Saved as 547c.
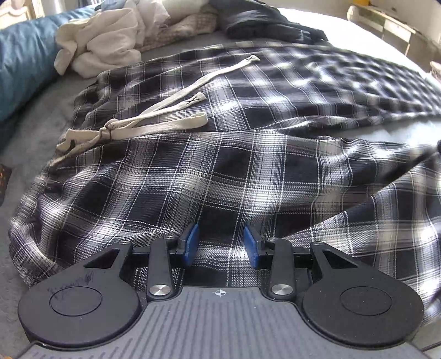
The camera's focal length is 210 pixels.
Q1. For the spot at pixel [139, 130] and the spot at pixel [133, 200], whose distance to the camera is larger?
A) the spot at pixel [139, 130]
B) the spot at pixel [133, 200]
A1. A

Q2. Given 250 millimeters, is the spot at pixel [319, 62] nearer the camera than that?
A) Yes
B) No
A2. B

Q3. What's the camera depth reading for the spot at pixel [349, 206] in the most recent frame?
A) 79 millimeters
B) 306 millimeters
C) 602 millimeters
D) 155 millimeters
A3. D

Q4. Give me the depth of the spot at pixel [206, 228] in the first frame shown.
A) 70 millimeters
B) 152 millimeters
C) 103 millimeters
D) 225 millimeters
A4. B

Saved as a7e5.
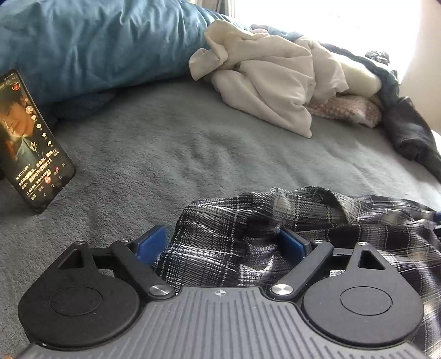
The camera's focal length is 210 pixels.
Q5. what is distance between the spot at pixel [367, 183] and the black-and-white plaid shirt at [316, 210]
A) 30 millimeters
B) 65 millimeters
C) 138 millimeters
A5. C

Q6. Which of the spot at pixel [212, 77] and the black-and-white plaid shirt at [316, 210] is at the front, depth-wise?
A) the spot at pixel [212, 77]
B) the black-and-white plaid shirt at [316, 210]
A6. B

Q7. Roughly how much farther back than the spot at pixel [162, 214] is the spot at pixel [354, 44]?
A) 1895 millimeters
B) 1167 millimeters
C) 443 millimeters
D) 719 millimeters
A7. B

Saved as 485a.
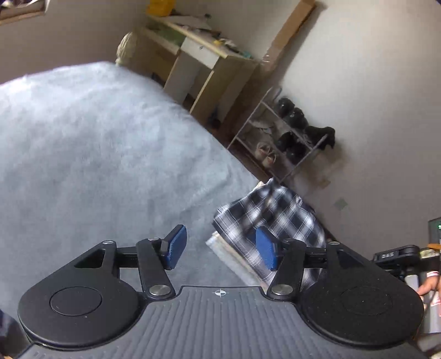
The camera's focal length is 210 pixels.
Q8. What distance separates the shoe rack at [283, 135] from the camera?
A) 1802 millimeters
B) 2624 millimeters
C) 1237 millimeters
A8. C

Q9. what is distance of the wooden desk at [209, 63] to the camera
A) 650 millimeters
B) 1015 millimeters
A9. B

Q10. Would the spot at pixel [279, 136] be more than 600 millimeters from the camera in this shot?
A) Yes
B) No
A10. A

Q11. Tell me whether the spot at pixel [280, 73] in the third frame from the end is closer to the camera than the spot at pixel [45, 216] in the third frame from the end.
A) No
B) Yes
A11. A

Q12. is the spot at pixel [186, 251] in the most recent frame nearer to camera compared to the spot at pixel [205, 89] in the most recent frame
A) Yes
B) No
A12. A

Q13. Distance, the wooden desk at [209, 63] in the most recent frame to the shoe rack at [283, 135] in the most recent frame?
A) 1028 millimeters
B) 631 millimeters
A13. B

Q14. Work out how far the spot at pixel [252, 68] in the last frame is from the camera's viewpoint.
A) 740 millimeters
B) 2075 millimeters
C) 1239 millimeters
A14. C

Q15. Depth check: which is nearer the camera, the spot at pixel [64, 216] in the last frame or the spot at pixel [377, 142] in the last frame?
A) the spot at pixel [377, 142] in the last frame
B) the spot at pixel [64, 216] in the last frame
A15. B

